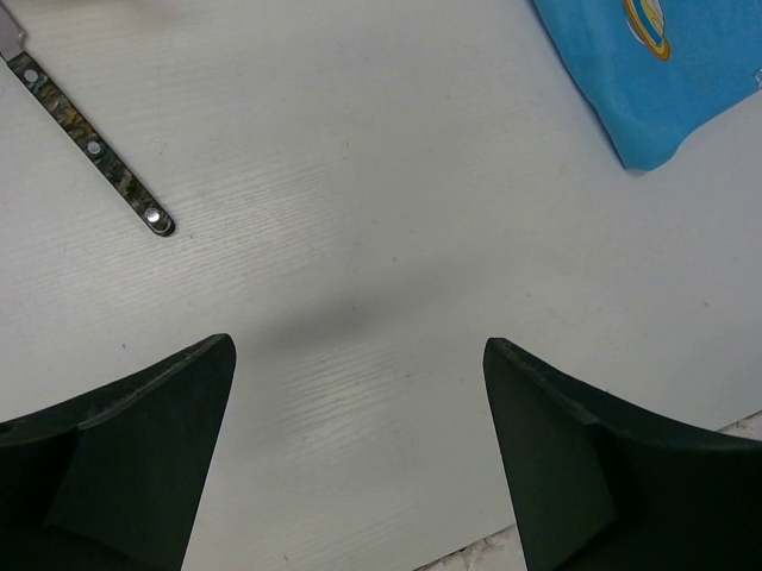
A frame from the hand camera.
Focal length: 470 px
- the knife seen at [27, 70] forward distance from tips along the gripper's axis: 6.1 inches
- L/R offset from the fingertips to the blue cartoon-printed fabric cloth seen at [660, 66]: right: 7.4 inches
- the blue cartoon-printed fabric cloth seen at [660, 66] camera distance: 11.7 inches
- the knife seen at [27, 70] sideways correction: left: 6.9 inches
